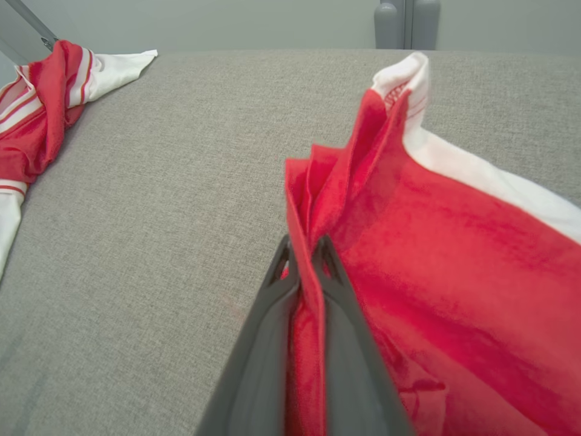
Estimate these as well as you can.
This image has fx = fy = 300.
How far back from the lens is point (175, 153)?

26.3 centimetres

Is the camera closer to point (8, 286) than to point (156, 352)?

no

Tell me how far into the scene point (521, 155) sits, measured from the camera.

17.9 centimetres

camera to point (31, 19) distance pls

83.5 centimetres

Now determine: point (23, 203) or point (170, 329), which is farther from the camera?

point (23, 203)

